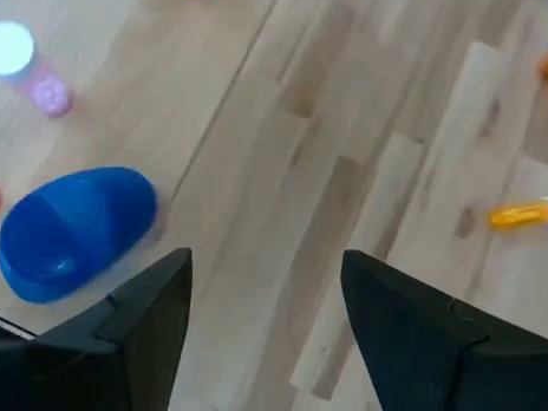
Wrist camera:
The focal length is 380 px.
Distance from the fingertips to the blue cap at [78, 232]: eight centimetres.
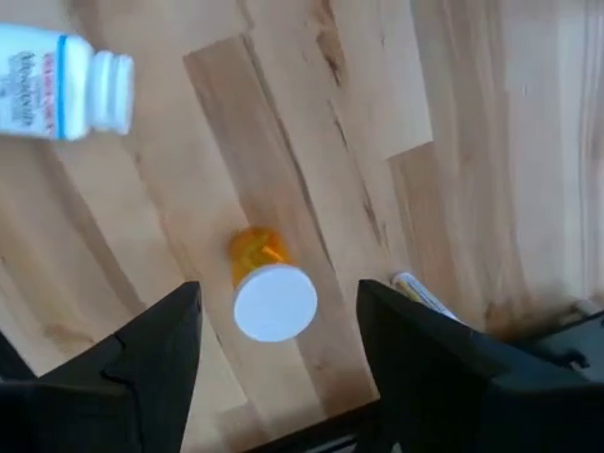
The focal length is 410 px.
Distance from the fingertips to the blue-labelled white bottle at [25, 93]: sixteen centimetres.
